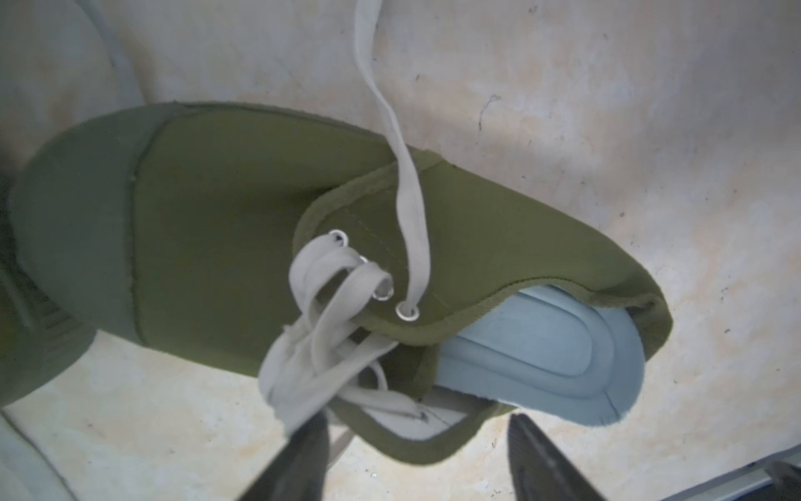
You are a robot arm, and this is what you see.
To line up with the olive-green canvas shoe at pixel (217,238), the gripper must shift left.
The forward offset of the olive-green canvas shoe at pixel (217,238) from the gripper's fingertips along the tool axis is 1.4 in.
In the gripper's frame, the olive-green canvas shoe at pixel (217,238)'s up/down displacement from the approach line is 1.9 in up.
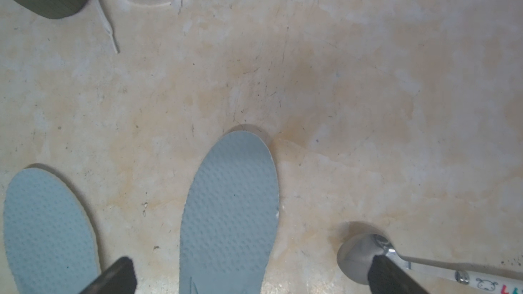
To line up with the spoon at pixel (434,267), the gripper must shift right.
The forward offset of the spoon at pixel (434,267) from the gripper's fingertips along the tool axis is 2.3 in.
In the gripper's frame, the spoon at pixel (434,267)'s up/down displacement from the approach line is 3.5 in down.
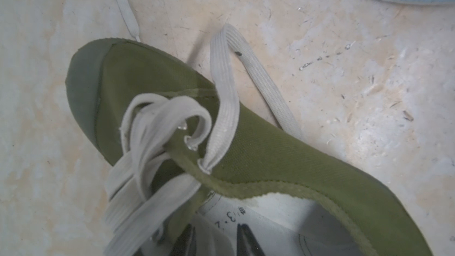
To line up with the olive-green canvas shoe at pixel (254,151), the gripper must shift right.
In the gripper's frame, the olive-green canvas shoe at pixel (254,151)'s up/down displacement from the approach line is 1.7 in up.
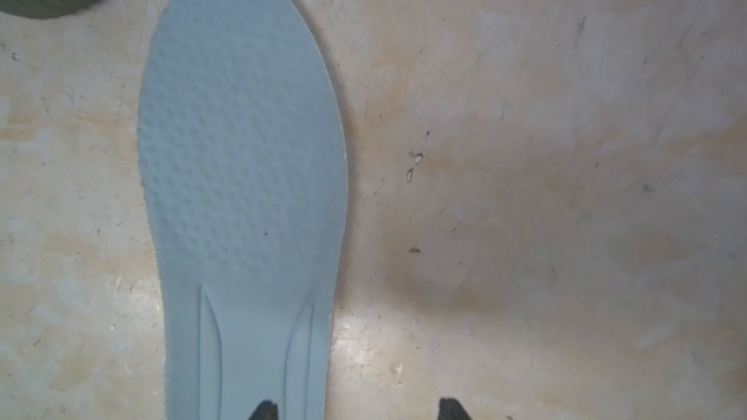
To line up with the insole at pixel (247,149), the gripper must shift left.
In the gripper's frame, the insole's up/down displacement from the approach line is 1.8 in up.
